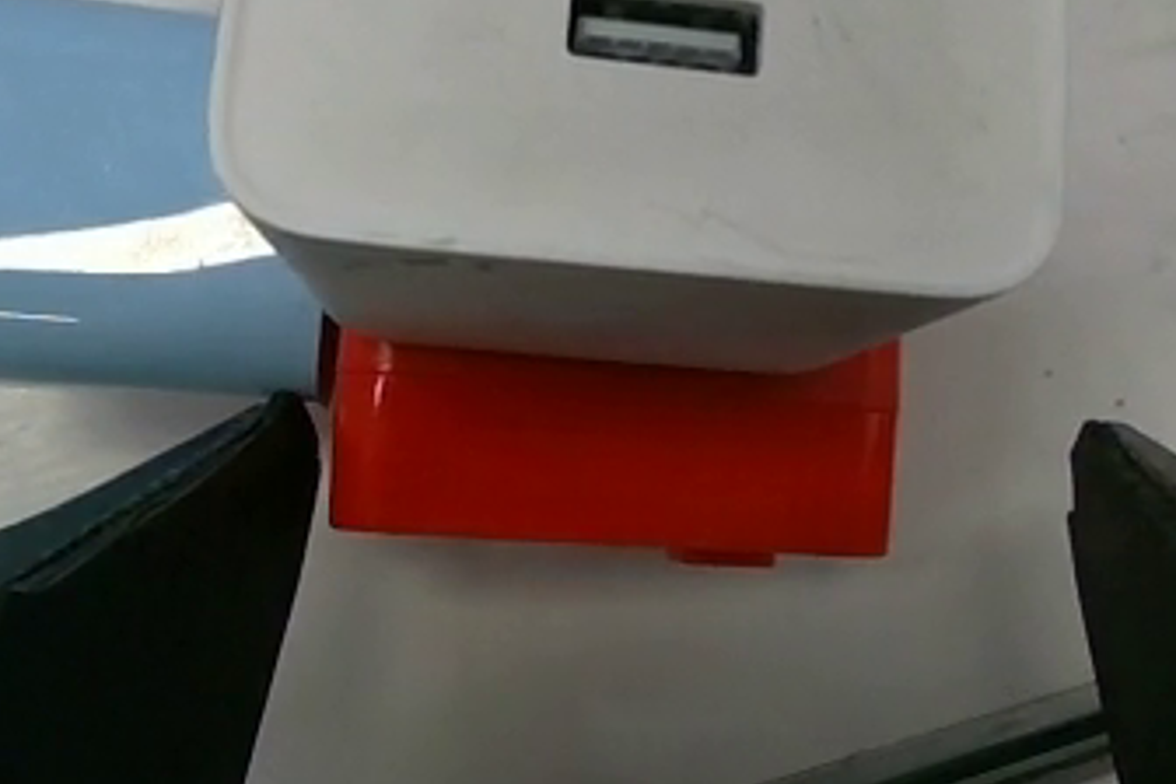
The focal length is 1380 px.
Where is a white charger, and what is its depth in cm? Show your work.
Position in the image: (603, 78)
Edge pixels: (222, 34), (1063, 132)
Size in the image = sqrt((1063 - 222)**2 + (132 - 34)**2) = 847 px
True size ~ 5.5 cm
Depth = focal length * true size / size in the image = 1380 * 5.5 / 847 = 9.0 cm
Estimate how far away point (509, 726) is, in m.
0.19
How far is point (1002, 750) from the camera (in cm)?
20.8
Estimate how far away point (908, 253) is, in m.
0.09
